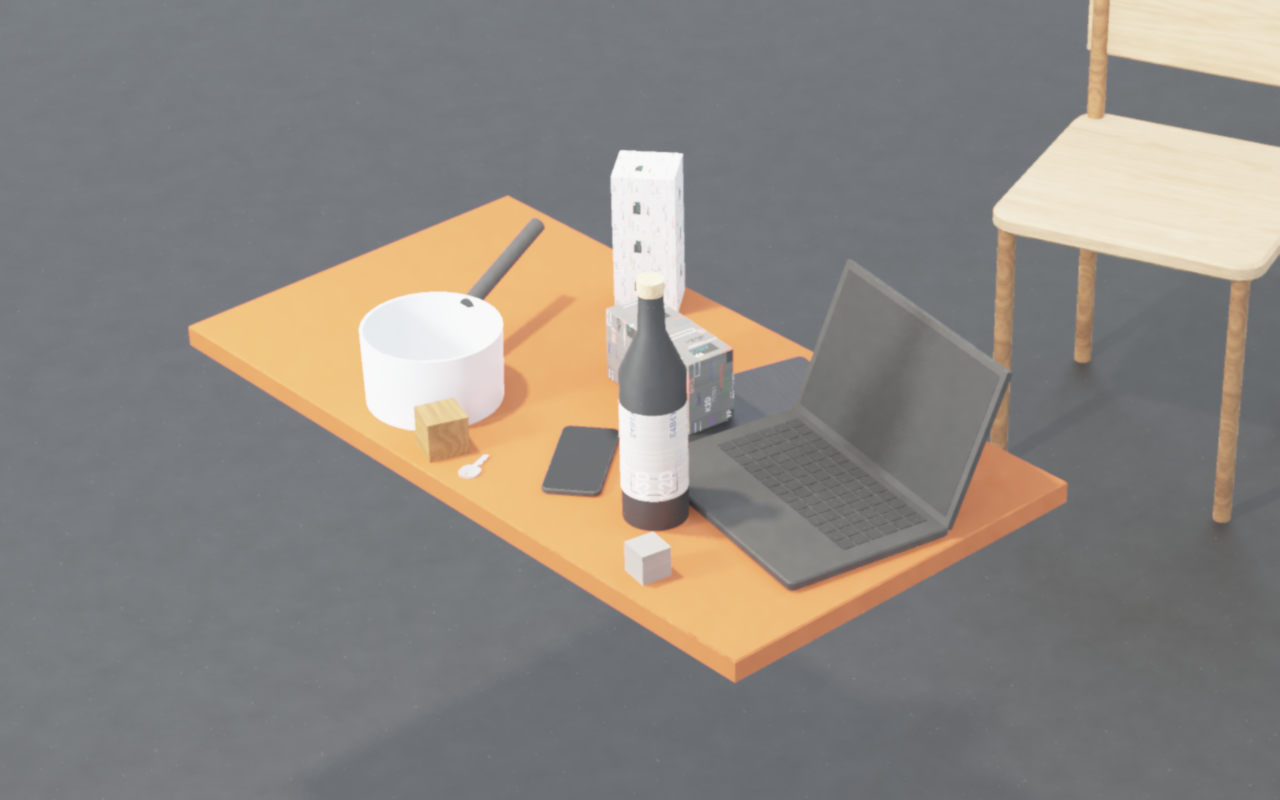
[request] Give the depth of the box @ (648, 223) relative to the camera.
[1] 6.95 m [2] 4.03 m
[reply] [2] 4.03 m
[request] Give me the range from the camera to the key @ (472, 469).
[1] 3.78 m [2] 2.65 m
[reply] [1] 3.78 m
[request] How far off is the laptop @ (855, 443) from whoever took this picture?
[1] 1.70 m [2] 2.53 m [3] 5.60 m [4] 3.77 m
[reply] [4] 3.77 m
[request] From this vantage point, how far off is point (942, 409)?
[1] 5.34 m [2] 3.65 m [3] 2.50 m
[reply] [2] 3.65 m
